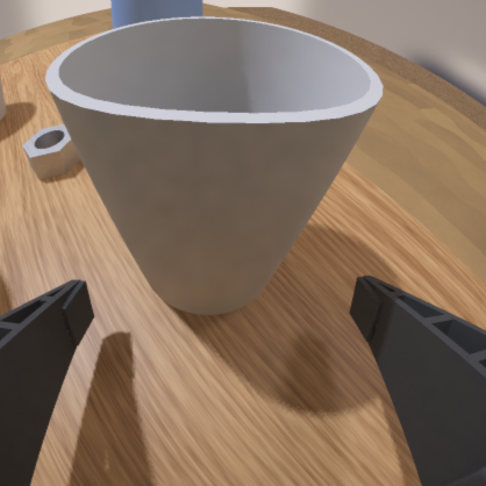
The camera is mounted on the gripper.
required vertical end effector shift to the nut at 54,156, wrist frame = 4.1 cm up
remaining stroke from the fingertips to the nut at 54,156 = 7.6 cm
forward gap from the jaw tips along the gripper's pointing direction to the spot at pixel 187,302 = 0.7 cm
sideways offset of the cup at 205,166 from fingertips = 0.3 cm to the left
